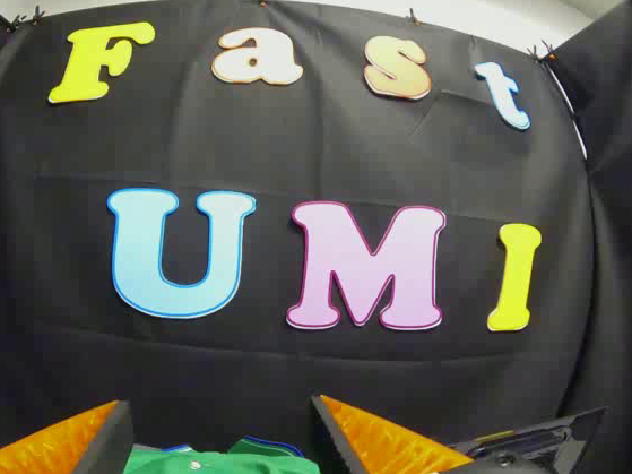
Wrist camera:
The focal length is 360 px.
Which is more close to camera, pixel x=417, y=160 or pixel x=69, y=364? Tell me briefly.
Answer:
Of pixel x=417, y=160 and pixel x=69, y=364, the shallower in depth is pixel x=69, y=364.
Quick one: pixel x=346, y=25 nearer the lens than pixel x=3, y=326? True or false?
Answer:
False
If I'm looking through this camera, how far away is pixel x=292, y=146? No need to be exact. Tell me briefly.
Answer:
In camera coordinates, pixel x=292, y=146 has a depth of 85 centimetres.
